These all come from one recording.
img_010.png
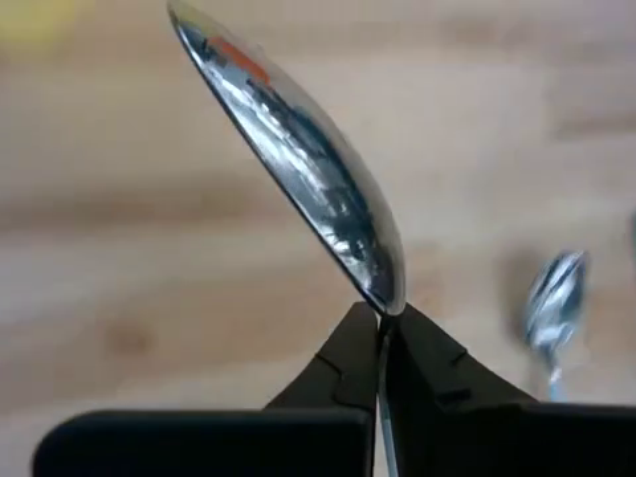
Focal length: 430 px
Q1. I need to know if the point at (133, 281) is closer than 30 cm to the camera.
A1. Yes

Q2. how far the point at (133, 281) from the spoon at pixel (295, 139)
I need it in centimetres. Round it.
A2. Approximately 13 cm

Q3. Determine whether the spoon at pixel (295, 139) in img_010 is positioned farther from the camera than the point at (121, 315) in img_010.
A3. No

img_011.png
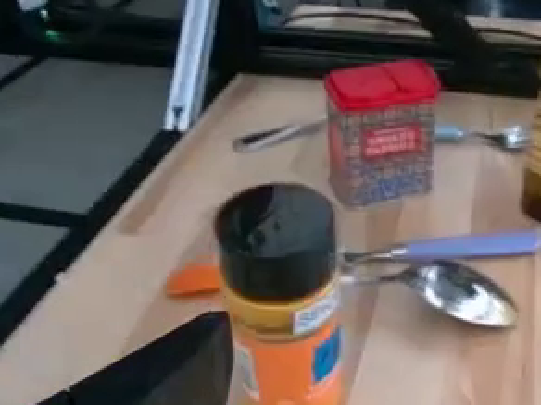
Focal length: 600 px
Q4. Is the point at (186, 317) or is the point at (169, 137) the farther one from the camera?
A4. The point at (169, 137)

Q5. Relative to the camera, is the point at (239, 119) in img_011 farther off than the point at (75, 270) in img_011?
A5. Yes

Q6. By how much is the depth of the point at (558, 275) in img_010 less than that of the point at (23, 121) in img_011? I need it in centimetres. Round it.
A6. 216 cm

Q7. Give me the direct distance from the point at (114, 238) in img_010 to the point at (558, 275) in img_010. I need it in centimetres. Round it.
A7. Approximately 21 cm

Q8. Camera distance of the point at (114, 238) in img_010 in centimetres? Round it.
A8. Approximately 18 cm

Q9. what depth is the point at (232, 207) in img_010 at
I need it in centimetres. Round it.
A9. Approximately 19 cm

